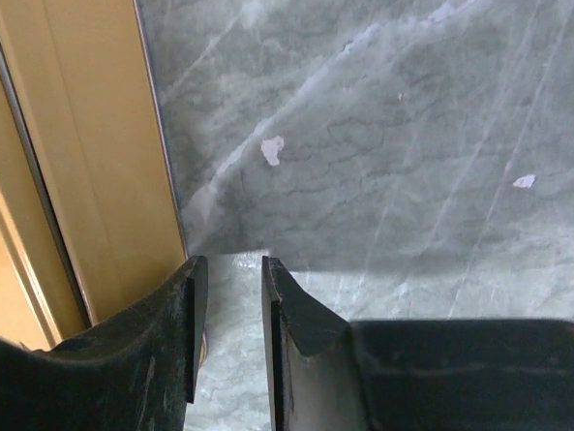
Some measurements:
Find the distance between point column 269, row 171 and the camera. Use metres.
Roughly 0.141 metres
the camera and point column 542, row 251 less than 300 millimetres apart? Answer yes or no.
Yes
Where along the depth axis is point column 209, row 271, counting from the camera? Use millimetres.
Roughly 161 millimetres
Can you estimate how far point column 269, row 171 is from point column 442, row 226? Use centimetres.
Roughly 5.9 centimetres
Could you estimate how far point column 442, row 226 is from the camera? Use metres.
Roughly 0.141 metres
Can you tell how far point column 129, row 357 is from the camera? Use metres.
Roughly 0.063 metres
